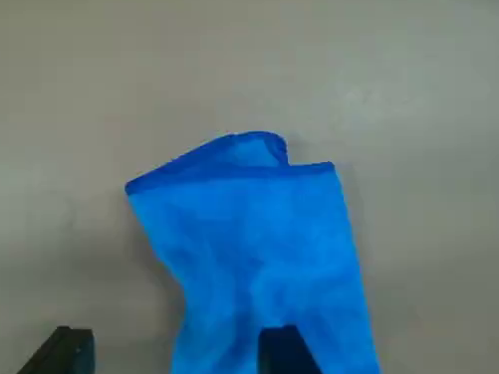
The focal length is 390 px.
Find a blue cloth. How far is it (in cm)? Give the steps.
Location: (250, 229)
Opposite edges: (185, 297), (357, 261)
Span in pixels = √((357 − 185)² + (297 − 261)²) = 176 px
Physical span ≈ 8.9 cm
Depth = focal length × physical span ÷ span in pixels = 390 × 8.9 ÷ 176 = 19.7 cm
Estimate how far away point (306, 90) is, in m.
0.217
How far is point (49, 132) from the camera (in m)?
0.224
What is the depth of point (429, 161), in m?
0.216
